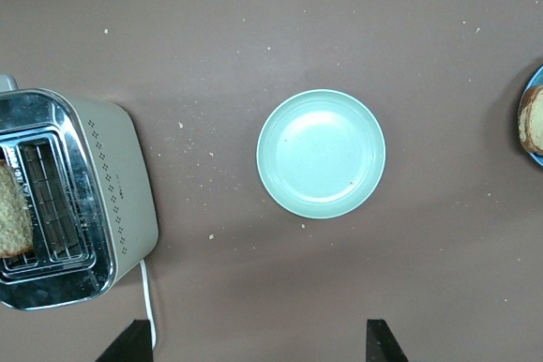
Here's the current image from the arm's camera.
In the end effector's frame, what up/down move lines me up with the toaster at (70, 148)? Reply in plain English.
The gripper should go 8.7 cm up.

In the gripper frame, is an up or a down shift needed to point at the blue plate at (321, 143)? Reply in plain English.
The gripper should go up.

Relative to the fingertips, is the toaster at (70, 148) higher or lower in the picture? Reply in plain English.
In the picture, the toaster at (70, 148) appears higher than the fingertips.

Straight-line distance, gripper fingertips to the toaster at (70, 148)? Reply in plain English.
Around 33.8 cm, I'd say.

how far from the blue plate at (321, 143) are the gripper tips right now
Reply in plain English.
About 43.5 cm straight-line.

